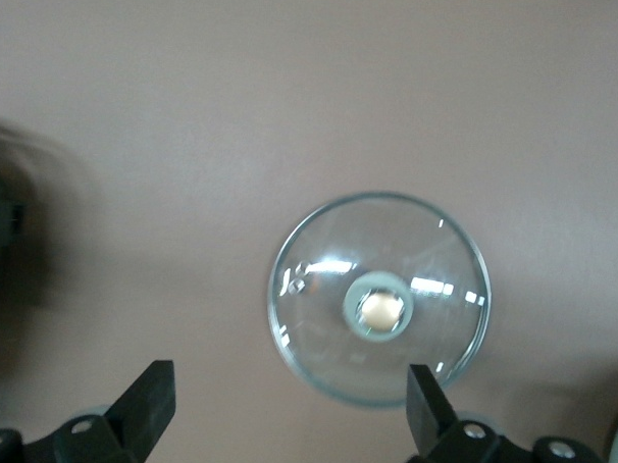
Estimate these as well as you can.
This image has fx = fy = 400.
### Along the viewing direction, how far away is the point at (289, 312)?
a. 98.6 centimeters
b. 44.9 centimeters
b. 44.9 centimeters

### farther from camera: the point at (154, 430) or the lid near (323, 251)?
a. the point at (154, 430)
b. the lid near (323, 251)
b. the lid near (323, 251)

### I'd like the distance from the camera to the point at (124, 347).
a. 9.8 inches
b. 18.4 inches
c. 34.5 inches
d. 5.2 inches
b. 18.4 inches

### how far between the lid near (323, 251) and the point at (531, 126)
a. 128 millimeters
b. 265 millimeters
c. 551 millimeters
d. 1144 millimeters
b. 265 millimeters

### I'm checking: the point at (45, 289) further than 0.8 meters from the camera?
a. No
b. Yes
a. No

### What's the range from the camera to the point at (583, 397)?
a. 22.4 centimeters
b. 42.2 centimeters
b. 42.2 centimeters

